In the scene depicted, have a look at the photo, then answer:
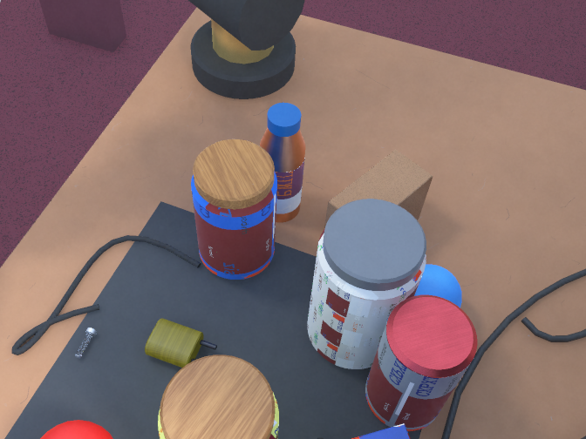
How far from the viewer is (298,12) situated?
29.29 inches

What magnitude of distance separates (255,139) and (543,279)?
0.338 metres

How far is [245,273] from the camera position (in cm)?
62.8

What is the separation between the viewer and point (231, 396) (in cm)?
43.2

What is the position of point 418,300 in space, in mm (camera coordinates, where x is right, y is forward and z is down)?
(93, 496, 61)

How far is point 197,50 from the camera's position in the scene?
78.3 centimetres

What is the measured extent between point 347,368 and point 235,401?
0.580 feet

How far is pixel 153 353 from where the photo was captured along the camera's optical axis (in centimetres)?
57.6

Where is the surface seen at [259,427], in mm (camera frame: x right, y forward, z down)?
(-21, 421, 132)

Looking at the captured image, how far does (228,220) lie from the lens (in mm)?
557

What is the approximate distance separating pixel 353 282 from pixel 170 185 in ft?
0.975

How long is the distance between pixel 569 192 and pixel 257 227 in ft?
1.198

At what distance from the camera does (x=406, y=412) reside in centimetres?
52.4

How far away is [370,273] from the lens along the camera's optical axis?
47.5 cm

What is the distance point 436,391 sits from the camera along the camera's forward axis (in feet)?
1.598

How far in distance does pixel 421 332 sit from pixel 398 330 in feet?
0.054

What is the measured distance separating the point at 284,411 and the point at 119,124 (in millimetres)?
383

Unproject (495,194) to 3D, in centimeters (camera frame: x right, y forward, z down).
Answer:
(21.8, 71.9, -2.7)
